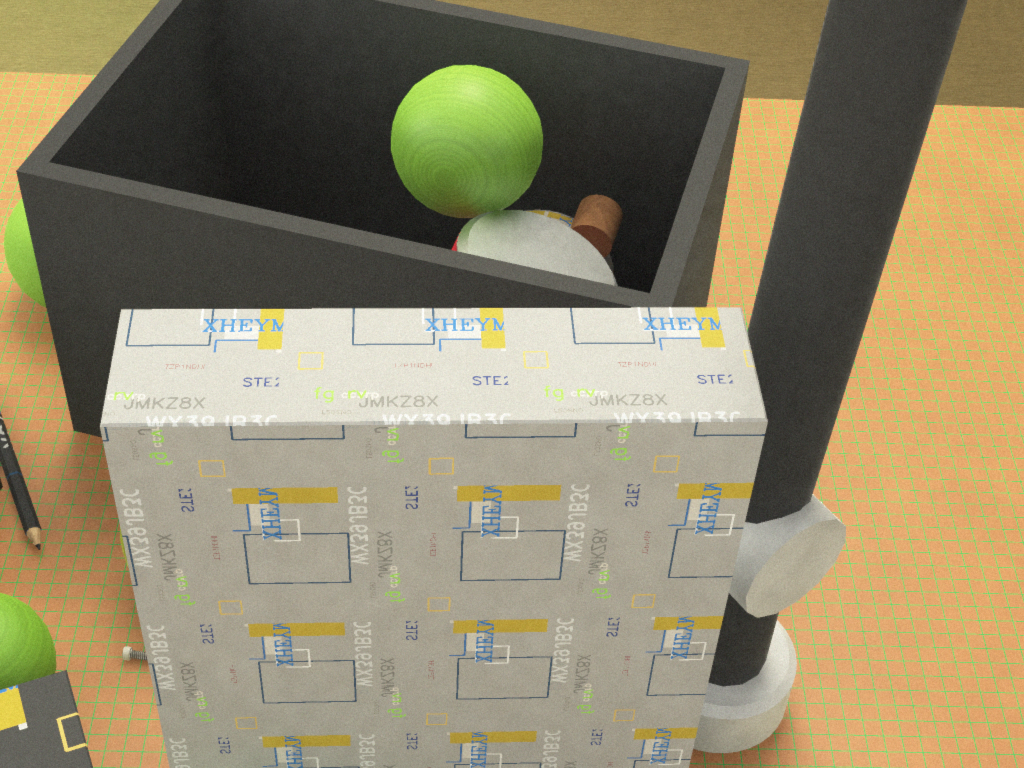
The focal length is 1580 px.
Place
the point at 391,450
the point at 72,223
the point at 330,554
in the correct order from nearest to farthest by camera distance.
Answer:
the point at 391,450
the point at 330,554
the point at 72,223

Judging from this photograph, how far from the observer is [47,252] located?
74.2 centimetres

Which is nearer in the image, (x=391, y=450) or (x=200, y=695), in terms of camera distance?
(x=391, y=450)

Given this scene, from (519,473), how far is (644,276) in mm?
418

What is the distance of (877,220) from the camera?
1.694 feet

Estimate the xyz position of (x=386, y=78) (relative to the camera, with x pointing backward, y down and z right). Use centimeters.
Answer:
(-85.6, -16.5, -6.8)

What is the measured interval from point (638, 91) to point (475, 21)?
91 mm

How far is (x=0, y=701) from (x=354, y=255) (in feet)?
0.770

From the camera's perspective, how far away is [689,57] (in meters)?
0.799

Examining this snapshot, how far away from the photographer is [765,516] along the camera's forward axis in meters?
0.613

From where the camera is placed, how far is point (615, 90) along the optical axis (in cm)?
82.1

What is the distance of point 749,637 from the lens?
2.195ft

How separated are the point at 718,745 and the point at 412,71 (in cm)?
38.7

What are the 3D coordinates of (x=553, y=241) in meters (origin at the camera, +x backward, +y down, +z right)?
(-0.782, -0.070, 0.021)

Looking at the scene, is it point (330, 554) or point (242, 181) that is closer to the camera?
point (330, 554)

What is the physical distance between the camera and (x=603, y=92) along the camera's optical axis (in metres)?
0.824

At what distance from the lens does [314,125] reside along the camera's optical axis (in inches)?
35.14
